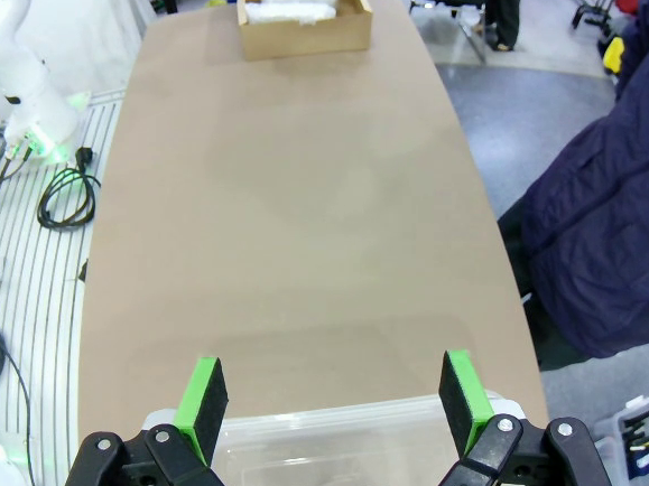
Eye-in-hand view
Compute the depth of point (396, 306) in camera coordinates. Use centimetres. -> Approximately 50.1 cm.
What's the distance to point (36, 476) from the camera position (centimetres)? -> Approximately 48.7 cm.
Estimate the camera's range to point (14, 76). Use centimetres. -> Approximately 60.8 cm.
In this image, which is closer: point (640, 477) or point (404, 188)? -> Point (404, 188).
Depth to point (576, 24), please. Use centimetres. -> Approximately 246.2 cm.
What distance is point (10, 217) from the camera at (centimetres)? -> Approximately 72.9 cm.
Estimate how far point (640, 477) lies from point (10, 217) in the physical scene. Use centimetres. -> Approximately 218.9 cm.
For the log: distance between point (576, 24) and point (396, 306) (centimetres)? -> Approximately 328.1 cm.
